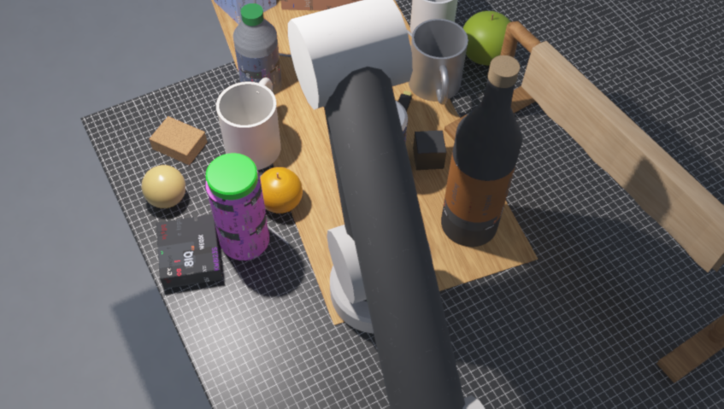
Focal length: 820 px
The mug at (x=438, y=70) appears at a camera distance of 1.157 m.
From the lens, the cube at (x=429, y=149) is about 1.114 m away.
Seen from the camera, the bottle at (x=257, y=48) lies at a depth of 1.125 m.
Between the jar at (x=238, y=206) and point (x=703, y=124), the one lying at greater depth is point (x=703, y=124).
Measured from the camera, the farther of point (x=144, y=88) and point (x=581, y=55) is point (x=144, y=88).
The depth of point (x=642, y=183) is 0.958 m.
Along the camera's viewing axis, point (x=451, y=403) is 0.723 m out.
Between point (x=635, y=169) and point (x=134, y=255), the more distant from the lens is point (x=134, y=255).
